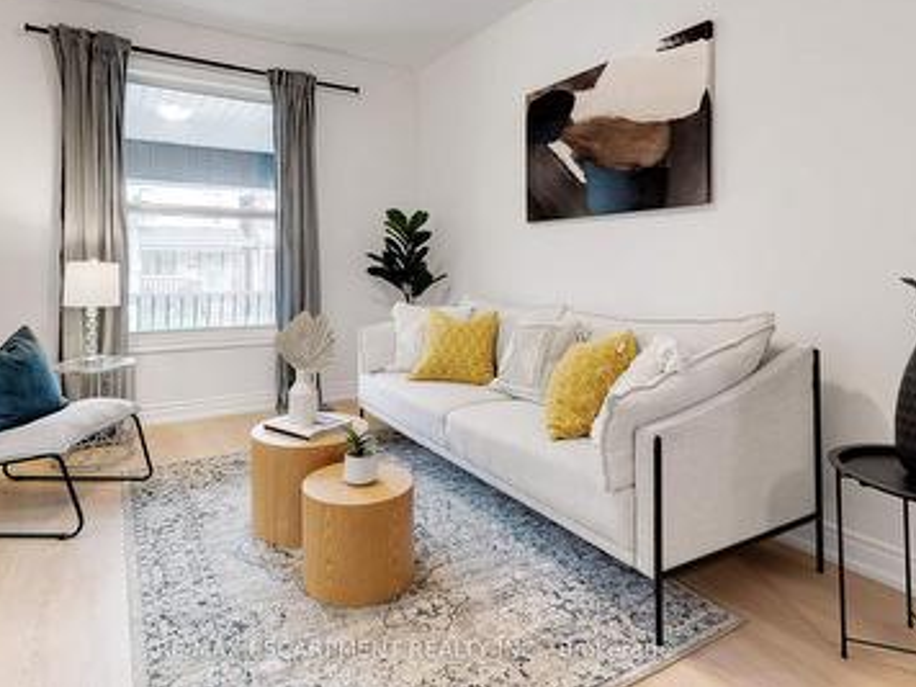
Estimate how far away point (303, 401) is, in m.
2.42
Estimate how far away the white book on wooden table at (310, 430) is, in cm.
242.1
